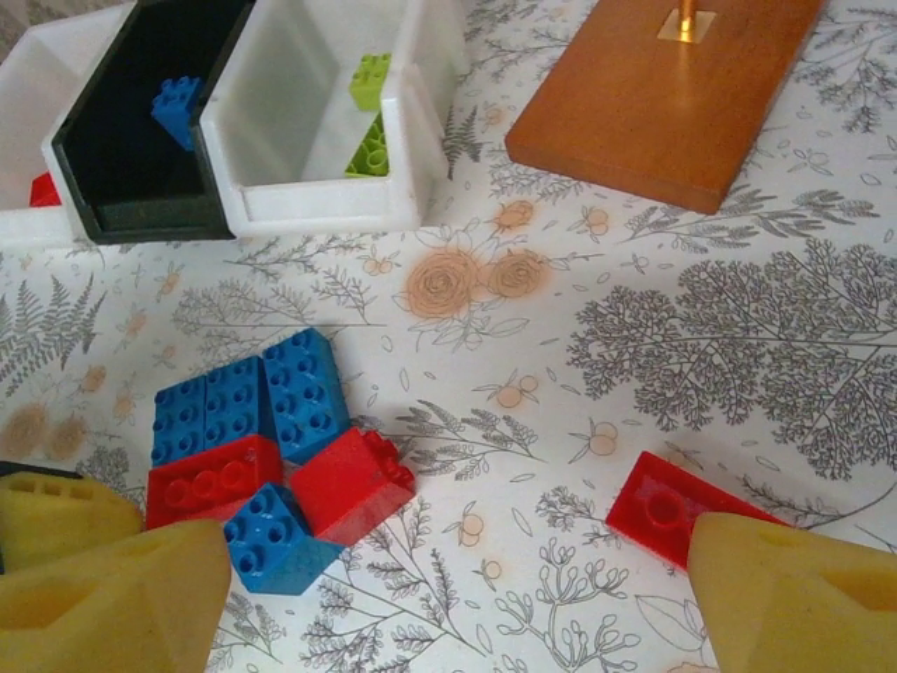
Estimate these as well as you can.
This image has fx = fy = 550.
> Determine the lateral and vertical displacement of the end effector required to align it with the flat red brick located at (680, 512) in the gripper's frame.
Right 8.1 centimeters, then down 6.8 centimeters.
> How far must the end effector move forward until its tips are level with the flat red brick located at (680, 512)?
Roughly 8.0 centimeters.
